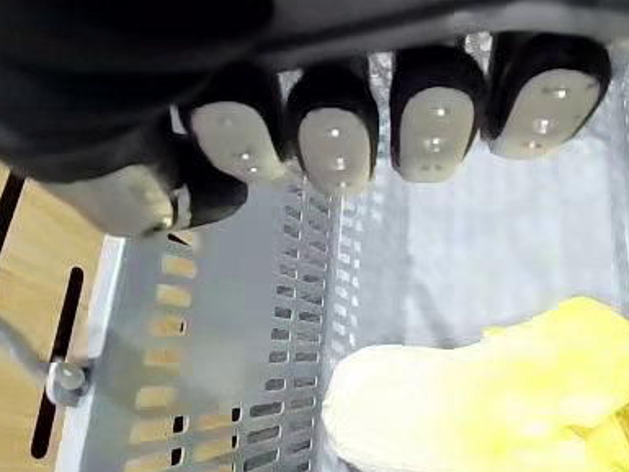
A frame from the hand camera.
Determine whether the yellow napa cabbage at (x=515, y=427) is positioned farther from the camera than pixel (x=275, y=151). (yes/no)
yes
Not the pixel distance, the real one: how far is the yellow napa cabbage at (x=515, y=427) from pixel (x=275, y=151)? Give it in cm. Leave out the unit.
20.8
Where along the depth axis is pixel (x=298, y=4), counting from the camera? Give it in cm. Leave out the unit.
6.3
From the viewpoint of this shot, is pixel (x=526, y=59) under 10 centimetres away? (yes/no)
yes
